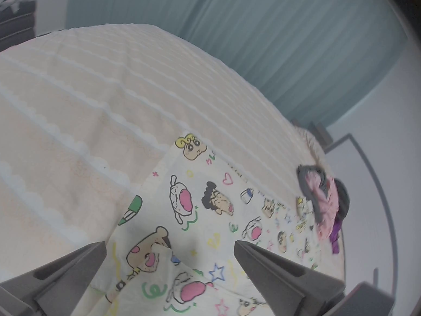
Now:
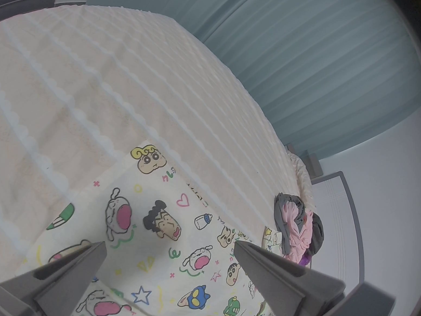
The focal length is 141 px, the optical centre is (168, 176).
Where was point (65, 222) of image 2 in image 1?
[136, 214]
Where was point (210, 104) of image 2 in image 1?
[218, 95]
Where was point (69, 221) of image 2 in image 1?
[139, 212]
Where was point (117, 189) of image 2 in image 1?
[174, 176]
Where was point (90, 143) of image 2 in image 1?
[137, 141]
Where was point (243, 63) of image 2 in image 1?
[231, 52]
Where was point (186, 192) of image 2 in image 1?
[228, 171]
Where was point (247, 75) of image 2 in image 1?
[238, 62]
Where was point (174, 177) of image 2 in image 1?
[215, 159]
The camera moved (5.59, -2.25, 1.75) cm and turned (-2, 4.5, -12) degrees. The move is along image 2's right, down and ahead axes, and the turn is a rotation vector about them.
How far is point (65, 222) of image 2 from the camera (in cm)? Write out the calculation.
In image 1: (136, 214)
Lens distortion: too large to triangulate
Depth by eye ≈ 12.4 cm
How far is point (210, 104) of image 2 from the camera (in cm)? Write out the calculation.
In image 1: (218, 95)
Lens distortion: too large to triangulate
Depth by eye ≈ 39.0 cm
